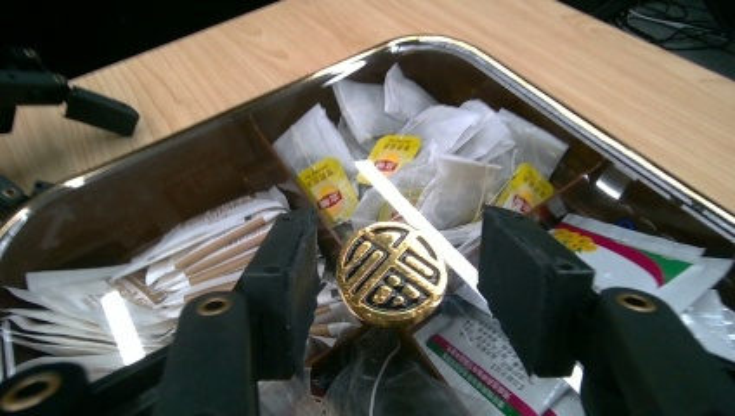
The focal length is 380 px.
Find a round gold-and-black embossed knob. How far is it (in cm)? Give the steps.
Position in the image: (390, 267)
Endpoints: (391, 222), (391, 325)
Apparent span = 325 - 222 = 103 px
True span ~ 3.3 cm
Depth = focal length * true span / apparent span = 380 * 3.3 / 103 = 12.2 cm
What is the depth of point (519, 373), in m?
0.127
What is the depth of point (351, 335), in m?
0.130
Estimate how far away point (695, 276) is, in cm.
13.8
